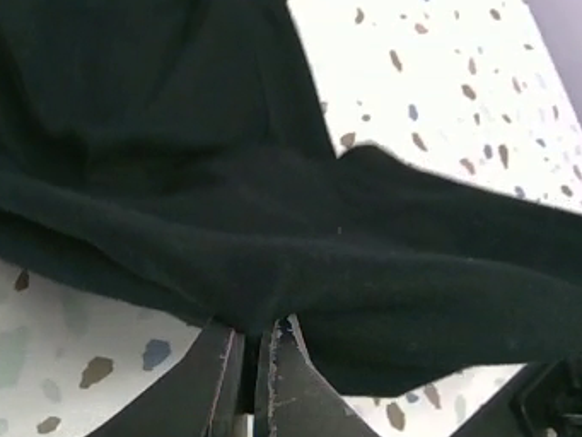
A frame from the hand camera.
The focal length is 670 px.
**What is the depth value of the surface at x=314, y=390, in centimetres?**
The depth is 9.4 centimeters.

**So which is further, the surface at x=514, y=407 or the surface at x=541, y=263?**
It would be the surface at x=514, y=407.

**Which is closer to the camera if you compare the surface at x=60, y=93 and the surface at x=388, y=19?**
The surface at x=60, y=93, by the look of it.

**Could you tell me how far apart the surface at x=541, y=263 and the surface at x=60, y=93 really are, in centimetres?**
They're about 24.5 centimeters apart.

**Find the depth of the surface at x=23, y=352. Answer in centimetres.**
29.2 centimeters or so.

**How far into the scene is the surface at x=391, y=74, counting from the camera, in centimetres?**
Approximately 53.4 centimeters.

